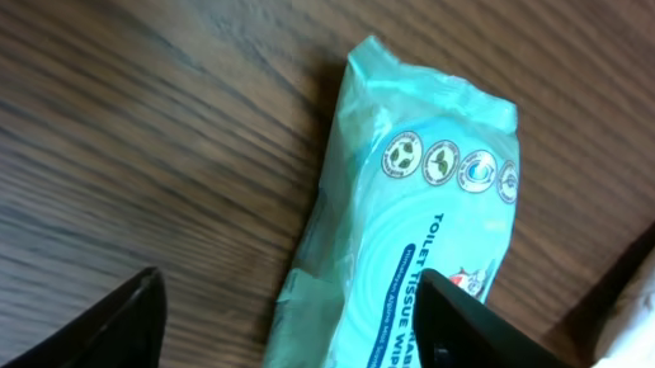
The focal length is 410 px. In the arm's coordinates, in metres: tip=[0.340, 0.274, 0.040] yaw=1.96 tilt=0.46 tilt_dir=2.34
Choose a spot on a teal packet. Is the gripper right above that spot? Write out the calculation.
Teal packet: at (414, 212)
Spot straight below the gripper: (230, 214)
Offset right in the picture ~ 0.048 m
Offset up in the picture ~ 0.005 m
Picture right, in the arm's axes = (cos(yaw), sin(yaw)) = (cos(1.96), sin(1.96)) = (-0.379, 0.925)
Picture up, in the arm's axes = (-sin(yaw), cos(yaw)) = (-0.925, -0.379)
Move = offset right * picture right + offset up * picture up = 0.048 * (-0.379, 0.925) + 0.005 * (-0.925, -0.379) = (-0.023, 0.043) m
New position = tip + move = (0.340, 0.274) + (-0.023, 0.043) = (0.317, 0.317) m
Distance to move = sqrt((-0.023)**2 + 0.043**2) = 0.049 m
Lined up (within 0.02 m)? 0.049 >= 0.02, so no
